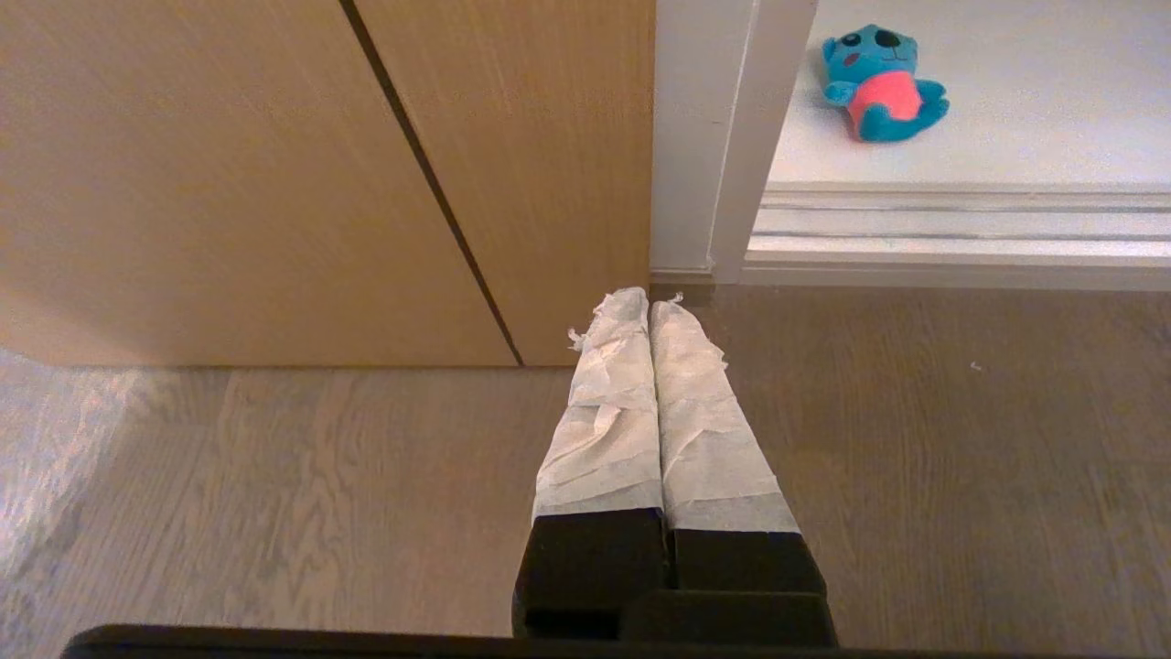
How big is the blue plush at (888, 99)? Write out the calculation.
Real span ≈ 16.2 cm
Endpoints: (848, 34), (911, 136)
Apparent span = √((911 - 848)² + (136 - 34)²) = 120 px
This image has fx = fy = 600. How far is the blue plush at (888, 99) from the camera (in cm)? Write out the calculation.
Distance = focal length · real span / apparent span = 600 · 16.2 / 120 = 81.0 cm
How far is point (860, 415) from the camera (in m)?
0.73
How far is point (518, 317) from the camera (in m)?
0.64
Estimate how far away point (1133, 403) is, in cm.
71.2
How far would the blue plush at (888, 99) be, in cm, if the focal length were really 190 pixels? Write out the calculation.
Distance = focal length · real span / apparent span = 190 · 16.2 / 120 = 25.6 cm
